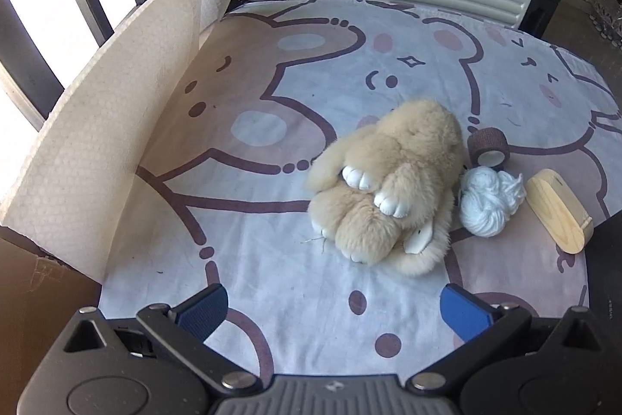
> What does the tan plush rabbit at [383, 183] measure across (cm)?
12.3 cm.
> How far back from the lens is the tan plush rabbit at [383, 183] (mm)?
237 mm.
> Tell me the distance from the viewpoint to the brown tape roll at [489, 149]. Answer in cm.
28.5 cm.
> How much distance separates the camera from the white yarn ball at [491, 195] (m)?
0.260 m.
